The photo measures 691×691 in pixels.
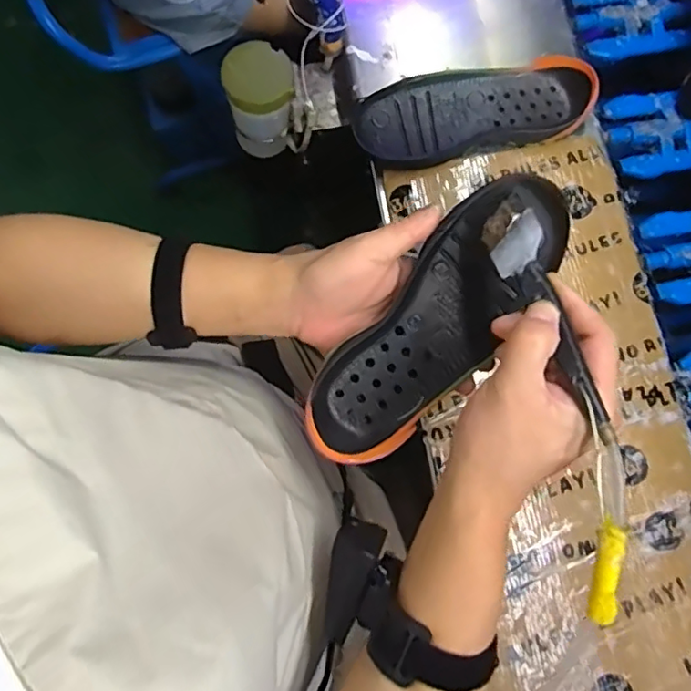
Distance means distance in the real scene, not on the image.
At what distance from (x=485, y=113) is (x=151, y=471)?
1.408 feet

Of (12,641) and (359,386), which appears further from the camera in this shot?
(359,386)

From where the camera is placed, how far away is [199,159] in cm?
116.7

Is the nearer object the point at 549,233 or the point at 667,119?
the point at 549,233

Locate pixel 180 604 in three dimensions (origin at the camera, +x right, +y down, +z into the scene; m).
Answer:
(-0.071, 0.111, 0.269)

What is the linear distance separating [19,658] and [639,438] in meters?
0.479

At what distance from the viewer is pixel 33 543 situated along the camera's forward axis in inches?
9.14

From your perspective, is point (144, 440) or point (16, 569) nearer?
point (16, 569)

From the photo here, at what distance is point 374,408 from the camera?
0.420 metres

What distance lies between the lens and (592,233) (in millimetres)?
525

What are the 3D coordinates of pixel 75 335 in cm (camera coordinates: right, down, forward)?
(-18.9, -0.9, 40.6)

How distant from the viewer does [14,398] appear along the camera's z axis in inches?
10.46

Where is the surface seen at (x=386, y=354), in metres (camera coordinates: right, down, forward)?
(0.030, 0.004, 0.412)

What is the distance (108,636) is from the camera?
23.0 centimetres

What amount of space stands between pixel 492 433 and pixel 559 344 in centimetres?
6.1

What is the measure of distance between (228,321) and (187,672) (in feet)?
0.741

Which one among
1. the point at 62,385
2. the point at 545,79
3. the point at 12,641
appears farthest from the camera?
the point at 545,79

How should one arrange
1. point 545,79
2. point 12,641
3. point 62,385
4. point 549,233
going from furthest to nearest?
point 545,79 → point 549,233 → point 62,385 → point 12,641

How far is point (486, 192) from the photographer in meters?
0.368

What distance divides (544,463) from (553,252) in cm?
14.3

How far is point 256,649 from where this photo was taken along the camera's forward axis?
29.0 cm

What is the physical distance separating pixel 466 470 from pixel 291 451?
163mm

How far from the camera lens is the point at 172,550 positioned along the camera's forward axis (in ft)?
0.949
